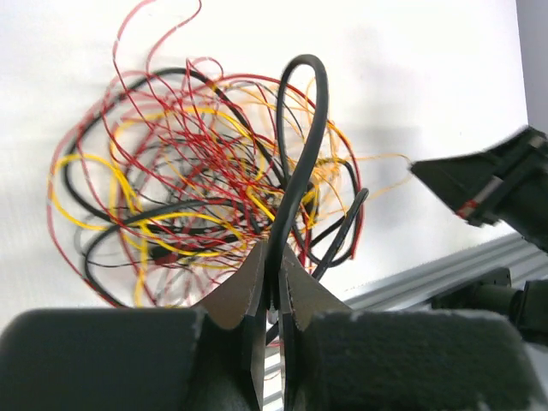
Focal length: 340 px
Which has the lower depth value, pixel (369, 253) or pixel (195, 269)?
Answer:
pixel (195, 269)
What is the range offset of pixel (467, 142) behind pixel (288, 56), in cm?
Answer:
about 15.3 centimetres
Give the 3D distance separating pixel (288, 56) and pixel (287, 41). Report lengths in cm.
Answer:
about 1.7 centimetres
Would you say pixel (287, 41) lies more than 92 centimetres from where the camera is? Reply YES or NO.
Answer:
NO
